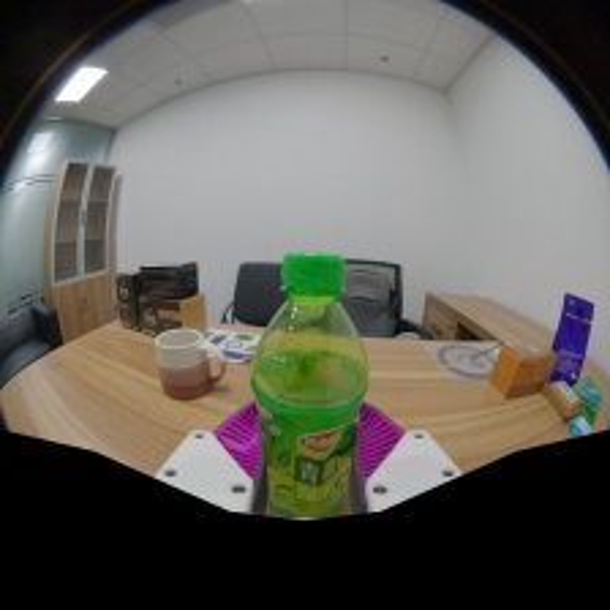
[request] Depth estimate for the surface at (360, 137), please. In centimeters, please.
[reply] 137.7 centimeters from the camera.
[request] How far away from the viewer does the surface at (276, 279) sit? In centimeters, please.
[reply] Roughly 142.4 centimeters from the viewpoint.
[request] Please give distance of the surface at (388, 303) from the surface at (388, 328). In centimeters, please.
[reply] Just about 12.1 centimeters.
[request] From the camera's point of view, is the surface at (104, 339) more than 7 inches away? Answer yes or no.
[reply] yes
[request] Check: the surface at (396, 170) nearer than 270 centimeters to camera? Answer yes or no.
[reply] yes
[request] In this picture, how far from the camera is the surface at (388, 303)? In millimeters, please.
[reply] Its depth is about 1122 millimeters.
